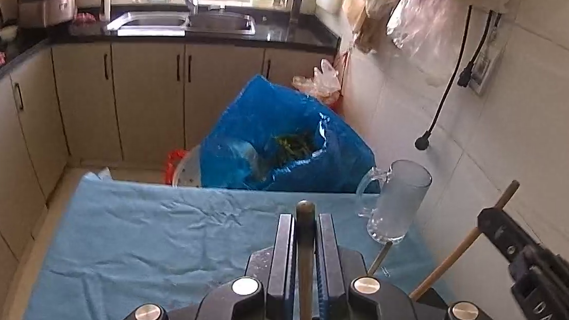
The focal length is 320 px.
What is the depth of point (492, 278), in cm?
51.3
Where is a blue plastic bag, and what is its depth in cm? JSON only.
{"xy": [278, 137], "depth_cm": 91.0}
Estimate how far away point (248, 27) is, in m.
1.517
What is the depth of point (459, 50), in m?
0.634
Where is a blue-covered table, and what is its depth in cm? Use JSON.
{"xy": [144, 240], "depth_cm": 46.9}
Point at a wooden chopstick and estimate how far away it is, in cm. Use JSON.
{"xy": [305, 292], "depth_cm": 11.8}
